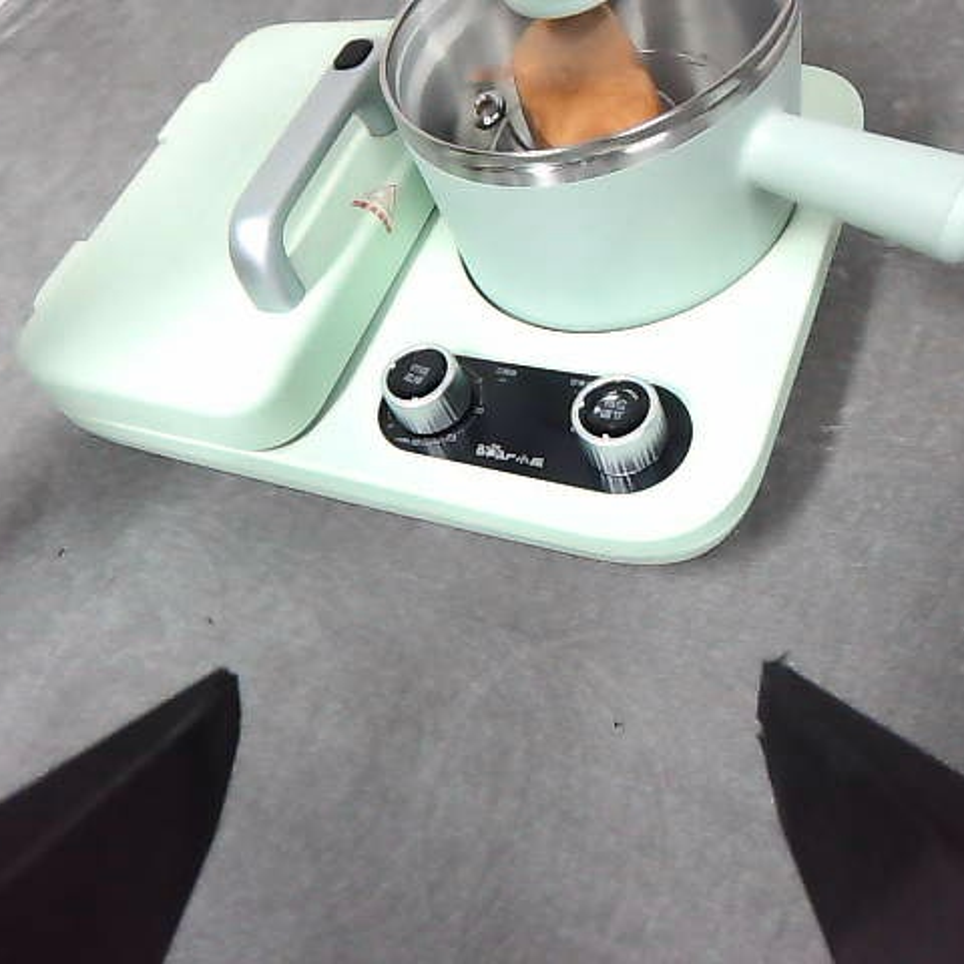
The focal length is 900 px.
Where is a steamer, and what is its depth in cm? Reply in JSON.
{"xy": [613, 223], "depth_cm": 32.4}
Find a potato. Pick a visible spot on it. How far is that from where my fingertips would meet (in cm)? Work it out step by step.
Where the fingertips would meet: pixel (505, 696), depth ≈ 12.3 cm
Potato: pixel (583, 85), depth ≈ 33.0 cm
Ahead = object depth - fingertip depth = 33.0 - 12.3 = 20.7 cm
Right of the fingertips ≈ 3.0 cm
Down from the fingertips ≈ -17.3 cm
Straight-line distance = √(ahead² + right² + down²) = √(20.7² + 3.0² + (-17.3)²) = 27.1 cm
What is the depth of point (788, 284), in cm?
36.0
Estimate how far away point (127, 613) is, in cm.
44.4
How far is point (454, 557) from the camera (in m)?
0.406
